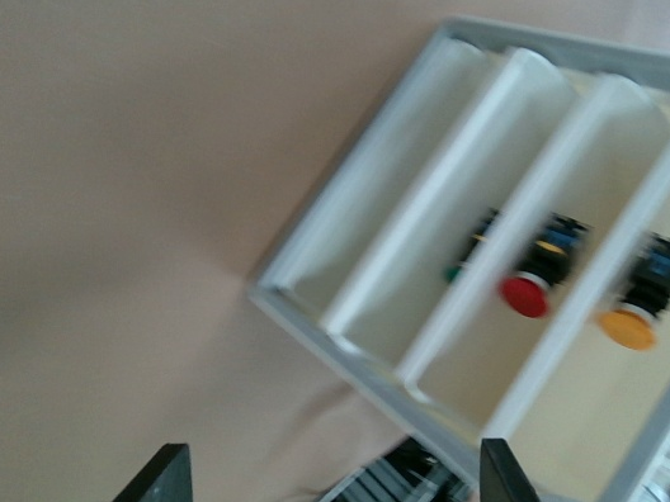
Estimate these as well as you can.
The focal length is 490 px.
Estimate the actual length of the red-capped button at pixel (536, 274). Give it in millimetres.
~77 millimetres

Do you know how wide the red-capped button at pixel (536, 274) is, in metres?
~0.032 metres

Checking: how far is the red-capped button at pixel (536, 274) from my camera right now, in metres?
~0.346 metres

